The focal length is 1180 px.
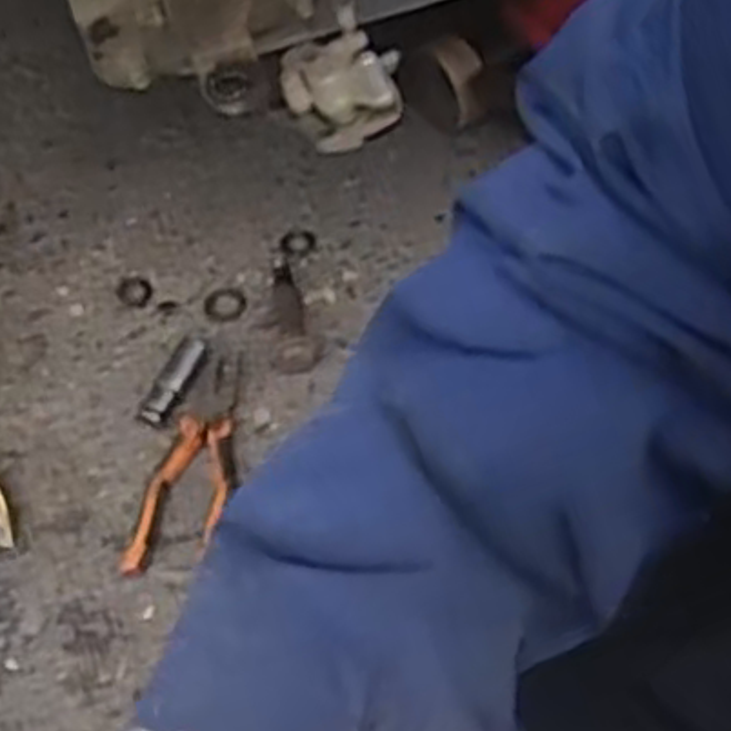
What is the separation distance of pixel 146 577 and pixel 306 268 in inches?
12.50

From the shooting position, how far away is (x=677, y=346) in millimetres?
340

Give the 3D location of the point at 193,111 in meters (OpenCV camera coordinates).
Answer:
(-0.170, -0.251, 1.152)

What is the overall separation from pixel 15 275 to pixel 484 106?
0.461 meters

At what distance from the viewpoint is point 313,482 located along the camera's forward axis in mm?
337

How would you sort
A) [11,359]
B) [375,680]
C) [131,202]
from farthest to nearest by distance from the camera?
[131,202] > [11,359] > [375,680]

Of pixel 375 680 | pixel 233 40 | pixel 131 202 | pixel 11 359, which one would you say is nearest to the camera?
pixel 375 680

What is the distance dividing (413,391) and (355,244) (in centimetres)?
72.2

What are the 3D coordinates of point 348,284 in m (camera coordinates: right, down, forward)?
(-0.016, -0.070, 1.016)

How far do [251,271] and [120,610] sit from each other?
33.1cm

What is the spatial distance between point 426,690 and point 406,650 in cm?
1.2

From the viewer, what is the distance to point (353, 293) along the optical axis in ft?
3.306

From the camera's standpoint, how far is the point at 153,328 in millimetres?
993

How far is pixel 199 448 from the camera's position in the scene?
2.993ft

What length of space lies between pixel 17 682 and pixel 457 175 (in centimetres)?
60.2

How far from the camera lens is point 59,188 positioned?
3.615ft

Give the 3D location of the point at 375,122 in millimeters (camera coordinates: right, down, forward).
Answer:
(7, -178, 862)

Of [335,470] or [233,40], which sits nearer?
[335,470]

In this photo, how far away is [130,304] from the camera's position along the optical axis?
1011mm

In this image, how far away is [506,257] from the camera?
0.359 m

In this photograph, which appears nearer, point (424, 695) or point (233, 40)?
point (424, 695)

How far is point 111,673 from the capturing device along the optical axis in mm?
811

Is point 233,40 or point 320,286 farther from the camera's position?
point 320,286
